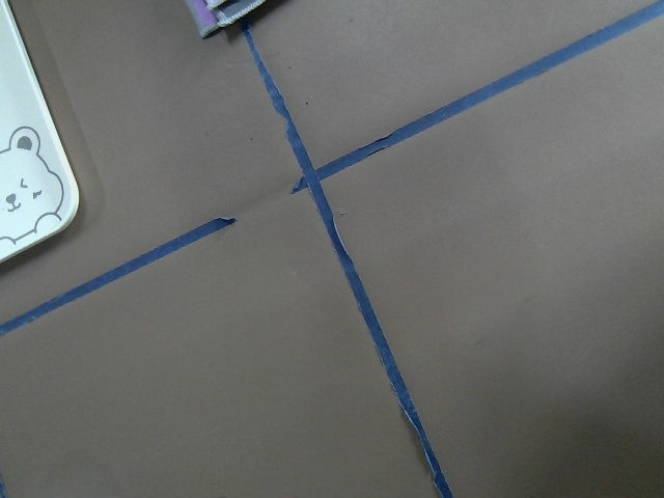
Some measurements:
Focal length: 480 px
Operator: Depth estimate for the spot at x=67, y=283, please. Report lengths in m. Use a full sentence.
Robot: The image puts the spot at x=67, y=283 at a depth of 0.438m.
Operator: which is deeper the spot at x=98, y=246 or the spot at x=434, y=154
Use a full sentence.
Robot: Ranking the spot at x=98, y=246 and the spot at x=434, y=154 by depth, the farther comes out as the spot at x=98, y=246.
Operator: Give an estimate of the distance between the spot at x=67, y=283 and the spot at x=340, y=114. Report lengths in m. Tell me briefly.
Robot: The spot at x=67, y=283 and the spot at x=340, y=114 are 0.290m apart.
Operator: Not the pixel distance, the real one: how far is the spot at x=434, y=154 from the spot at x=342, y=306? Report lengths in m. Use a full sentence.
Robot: Taking depth into account, the spot at x=434, y=154 and the spot at x=342, y=306 are 0.140m apart.
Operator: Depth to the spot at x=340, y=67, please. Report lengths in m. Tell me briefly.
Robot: Measured from the camera, the spot at x=340, y=67 is 0.386m away.
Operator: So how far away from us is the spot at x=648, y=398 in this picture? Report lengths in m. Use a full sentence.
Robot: The distance between the lens and the spot at x=648, y=398 is 0.339m.
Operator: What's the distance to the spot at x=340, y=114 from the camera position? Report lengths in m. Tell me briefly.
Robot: The spot at x=340, y=114 lies at roughly 0.386m from the camera.
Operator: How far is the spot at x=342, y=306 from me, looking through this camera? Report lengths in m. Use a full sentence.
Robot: In this image, the depth of the spot at x=342, y=306 is roughly 0.385m.
